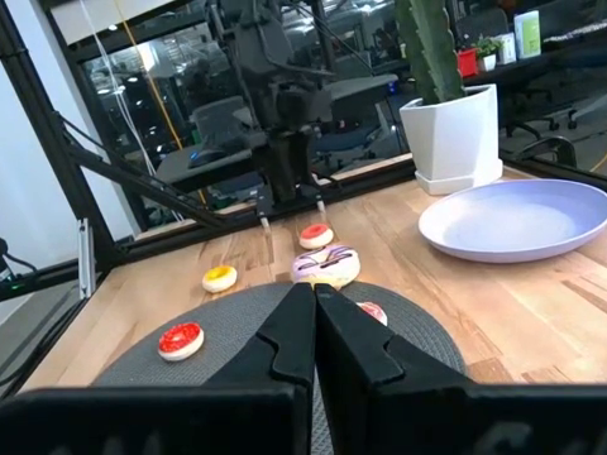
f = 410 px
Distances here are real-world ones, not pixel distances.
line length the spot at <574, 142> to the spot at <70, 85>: 13.0 feet.
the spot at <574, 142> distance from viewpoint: 10.6 feet.
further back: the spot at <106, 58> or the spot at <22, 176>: The spot at <106, 58>.
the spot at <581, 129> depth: 11.3 feet.
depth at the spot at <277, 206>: 2.5 feet.
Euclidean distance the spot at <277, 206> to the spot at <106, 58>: 10.6 feet.
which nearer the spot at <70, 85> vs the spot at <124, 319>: The spot at <124, 319>.
